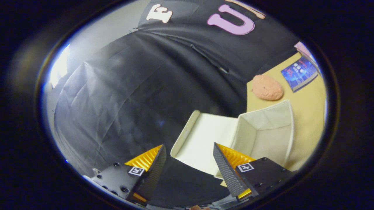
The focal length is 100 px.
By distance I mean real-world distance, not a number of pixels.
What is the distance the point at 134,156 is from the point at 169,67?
61.1cm

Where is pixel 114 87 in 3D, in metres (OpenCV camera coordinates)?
(-0.411, -0.137, 0.398)

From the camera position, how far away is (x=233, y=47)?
19.84 inches

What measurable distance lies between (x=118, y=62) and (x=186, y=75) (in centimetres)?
46.9

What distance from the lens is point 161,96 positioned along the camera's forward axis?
48.7 centimetres

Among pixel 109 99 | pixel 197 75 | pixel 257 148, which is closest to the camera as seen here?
pixel 257 148

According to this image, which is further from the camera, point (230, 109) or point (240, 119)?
point (230, 109)

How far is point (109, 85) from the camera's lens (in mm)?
386

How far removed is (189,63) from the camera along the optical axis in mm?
607

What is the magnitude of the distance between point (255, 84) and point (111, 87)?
78.7 cm

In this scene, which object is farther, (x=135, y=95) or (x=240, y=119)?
(x=135, y=95)

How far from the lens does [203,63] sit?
0.620 meters

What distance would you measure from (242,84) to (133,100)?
79.2cm

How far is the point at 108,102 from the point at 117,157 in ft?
1.163

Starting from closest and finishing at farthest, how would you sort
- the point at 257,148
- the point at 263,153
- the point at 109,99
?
the point at 263,153, the point at 257,148, the point at 109,99

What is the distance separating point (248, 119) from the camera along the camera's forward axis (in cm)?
29.2

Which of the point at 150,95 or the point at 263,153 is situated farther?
the point at 150,95

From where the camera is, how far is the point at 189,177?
0.442 meters

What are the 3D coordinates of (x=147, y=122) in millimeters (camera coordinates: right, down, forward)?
(-208, 76, 440)

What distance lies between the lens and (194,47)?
0.617 meters

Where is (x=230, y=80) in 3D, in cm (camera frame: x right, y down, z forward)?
(31.8, -25.4, 67.3)

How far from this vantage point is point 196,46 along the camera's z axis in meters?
0.608

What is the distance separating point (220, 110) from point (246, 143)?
0.344 meters
